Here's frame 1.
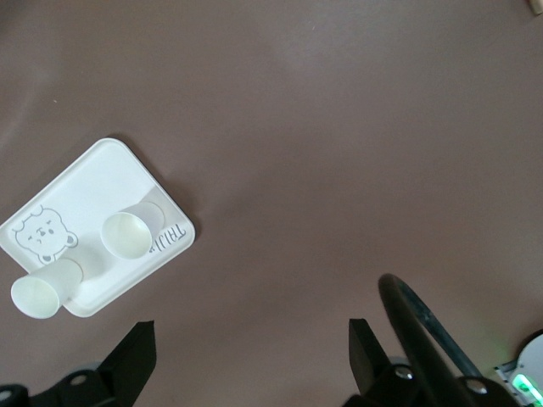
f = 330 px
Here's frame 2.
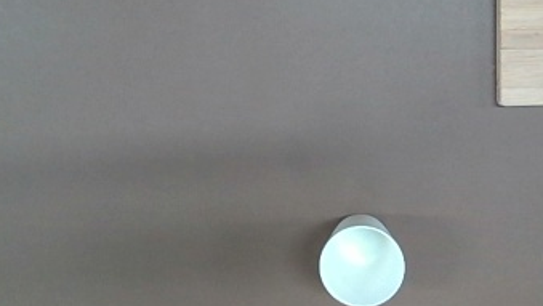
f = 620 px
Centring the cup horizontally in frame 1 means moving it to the right.
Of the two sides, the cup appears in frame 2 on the right.
